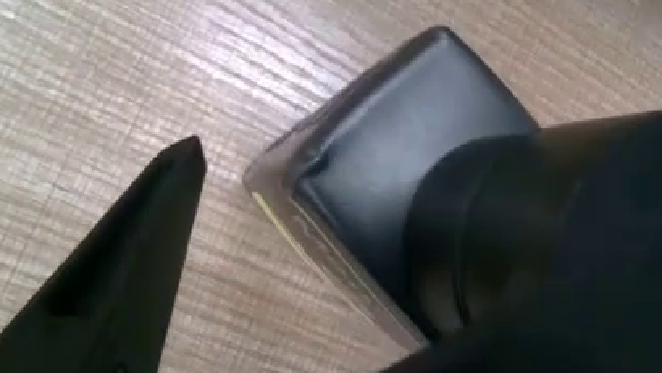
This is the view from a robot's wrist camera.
Work out how far the spot at pixel (33, 54) is from the camera's viewpoint. Give it in cm. No need to be exact. Say it as you would aloud.
Answer: Fifteen centimetres.
Depth estimate for the spot at pixel (133, 139), please. Give it in cm. No need to be exact. Say it as you would aloud.
Answer: Sixteen centimetres.
I need to know: is the spot at pixel (259, 120) over 10 centimetres from the camera? (Y/N)
Answer: Y.
distance from camera to the spot at pixel (104, 317) in cm? No need to be exact. Say it as you would aloud.
Answer: Eight centimetres.
In this picture, how far from the camera is the spot at pixel (118, 356) in cm? No need to be exact. Say it as you would aloud.
Answer: Eight centimetres.
Estimate depth: the spot at pixel (18, 228). Give it in cm. No need to be exact. Say it as you would aloud.
Answer: Fifteen centimetres.
Where along the depth axis is the spot at pixel (460, 4), counting from the camera in cm? No need to be exact. Say it as you would aloud.
Answer: Nineteen centimetres.
